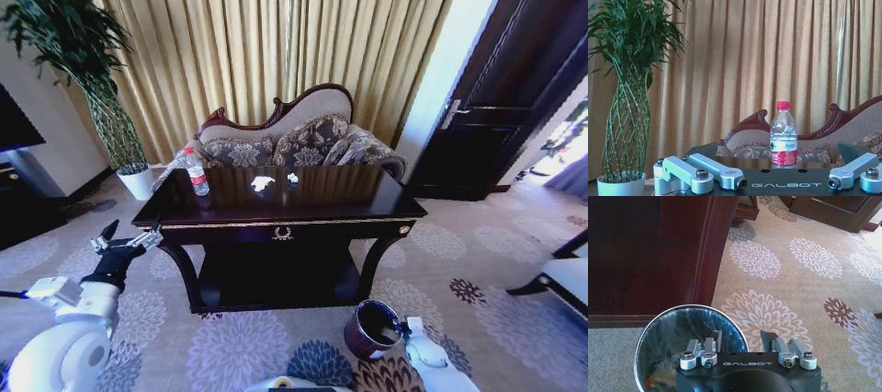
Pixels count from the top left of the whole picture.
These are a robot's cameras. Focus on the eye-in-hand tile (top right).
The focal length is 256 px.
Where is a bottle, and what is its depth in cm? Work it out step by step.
Pixel: (782, 137)
Edge pixels: (770, 134), (797, 134)
Apparent span = 797 - 770 = 27 px
Physical span ≈ 6.4 cm
Distance from the camera = focal length · physical span / apparent span = 256 · 6.4 / 27 = 60.7 cm
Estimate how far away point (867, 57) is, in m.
2.58
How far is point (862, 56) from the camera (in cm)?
257.0
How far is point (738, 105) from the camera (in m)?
2.62
